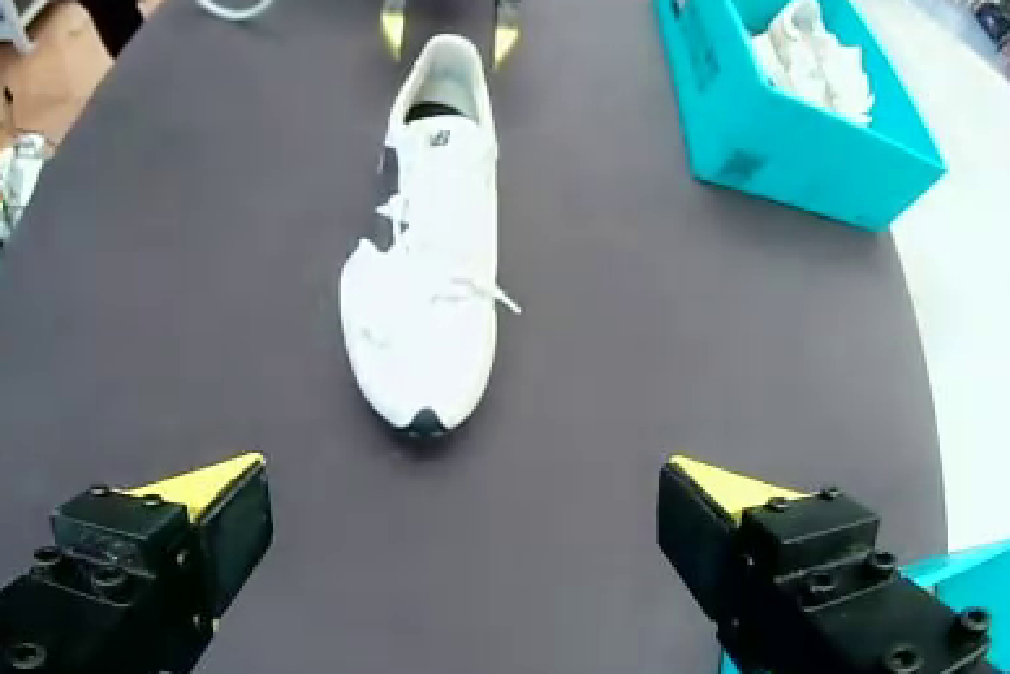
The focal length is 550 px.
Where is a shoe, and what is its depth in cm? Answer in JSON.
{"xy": [420, 292], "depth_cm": 33.9}
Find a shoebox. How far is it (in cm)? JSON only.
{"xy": [761, 141], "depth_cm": 47.1}
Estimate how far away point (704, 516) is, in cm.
8.9
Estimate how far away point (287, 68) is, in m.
0.514
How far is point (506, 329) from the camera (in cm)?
41.6
